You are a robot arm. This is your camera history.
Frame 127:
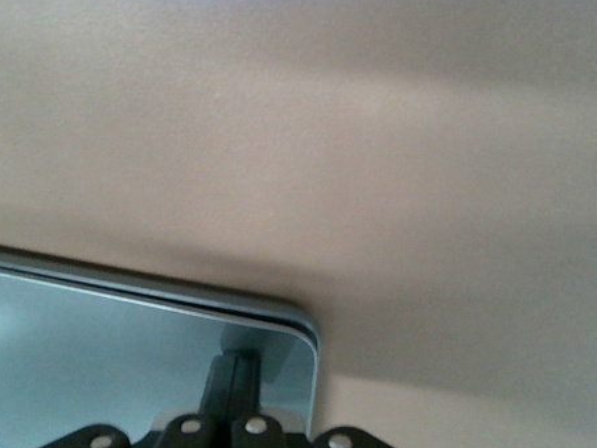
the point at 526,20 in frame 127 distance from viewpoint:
11 cm
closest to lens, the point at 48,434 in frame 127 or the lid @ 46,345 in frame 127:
the lid @ 46,345 in frame 127
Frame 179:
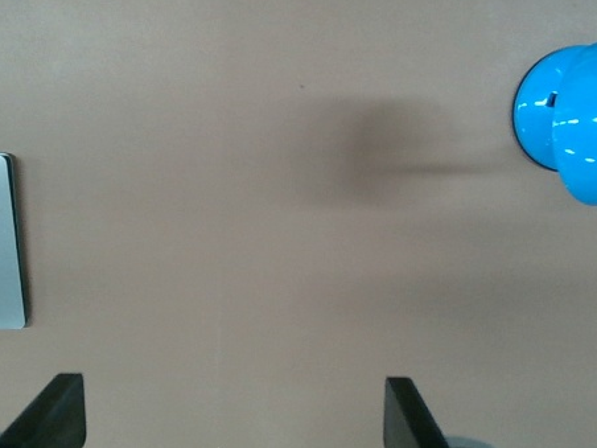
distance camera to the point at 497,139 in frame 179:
59 cm
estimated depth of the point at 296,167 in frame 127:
14 cm
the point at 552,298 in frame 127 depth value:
14 cm
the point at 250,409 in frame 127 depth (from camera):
13 cm
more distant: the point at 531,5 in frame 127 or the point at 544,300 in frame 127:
the point at 544,300 in frame 127
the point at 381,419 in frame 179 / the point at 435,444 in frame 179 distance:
59 cm
